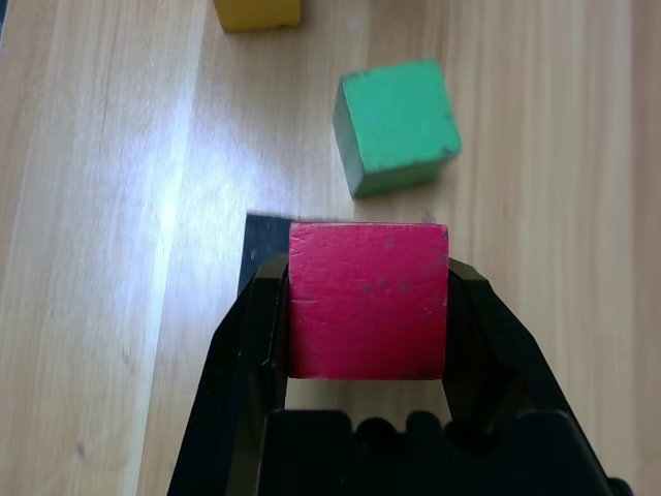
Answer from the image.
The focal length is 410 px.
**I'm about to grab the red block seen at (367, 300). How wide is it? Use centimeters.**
4.0 centimeters

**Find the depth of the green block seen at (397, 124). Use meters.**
0.159 meters

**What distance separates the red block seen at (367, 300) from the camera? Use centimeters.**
10.2 centimeters

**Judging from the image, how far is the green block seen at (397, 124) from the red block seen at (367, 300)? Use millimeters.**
86 millimeters

